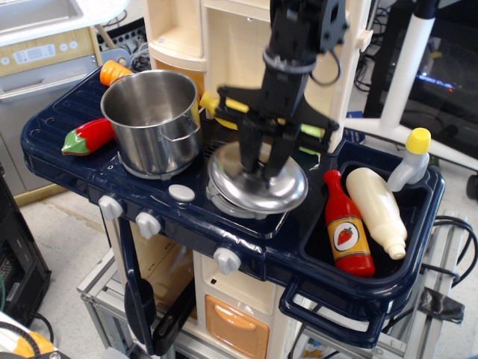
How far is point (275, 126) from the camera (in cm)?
37.6
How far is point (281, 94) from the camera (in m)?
0.342
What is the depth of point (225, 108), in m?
0.382
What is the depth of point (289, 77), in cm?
32.2
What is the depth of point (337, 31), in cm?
31.7
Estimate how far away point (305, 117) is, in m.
0.361
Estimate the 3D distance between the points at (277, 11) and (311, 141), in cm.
10.8
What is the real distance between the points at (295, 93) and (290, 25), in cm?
5.1
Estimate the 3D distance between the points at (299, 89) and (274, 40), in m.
0.041
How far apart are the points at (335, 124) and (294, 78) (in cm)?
6.0
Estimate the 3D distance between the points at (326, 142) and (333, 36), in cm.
8.6
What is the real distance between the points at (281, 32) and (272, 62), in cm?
2.2
